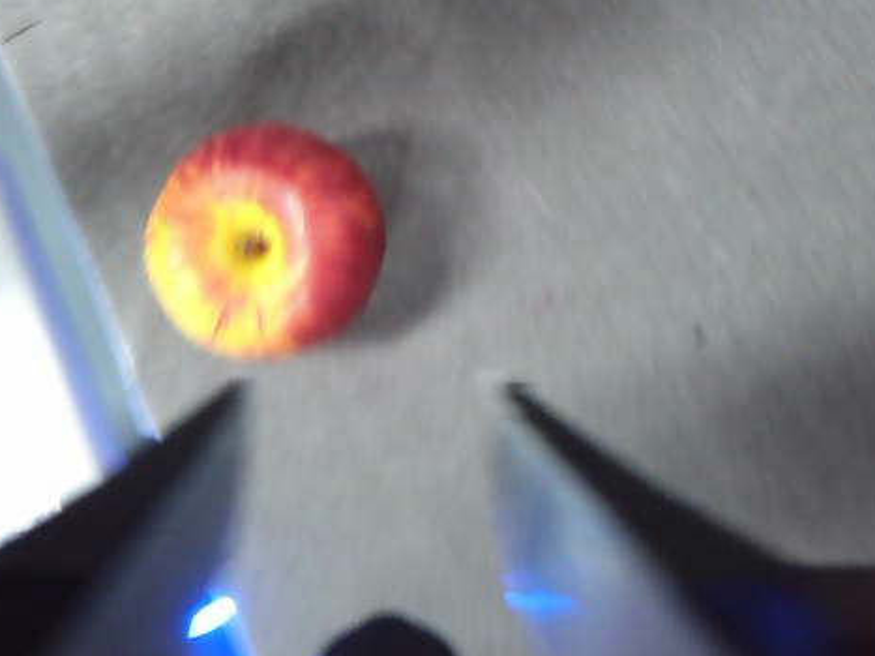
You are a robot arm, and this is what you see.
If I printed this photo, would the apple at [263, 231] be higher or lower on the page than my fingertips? The apple at [263, 231] is higher in the photo.
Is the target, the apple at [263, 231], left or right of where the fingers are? Looks like left.
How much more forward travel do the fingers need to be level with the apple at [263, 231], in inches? 4.9 inches.
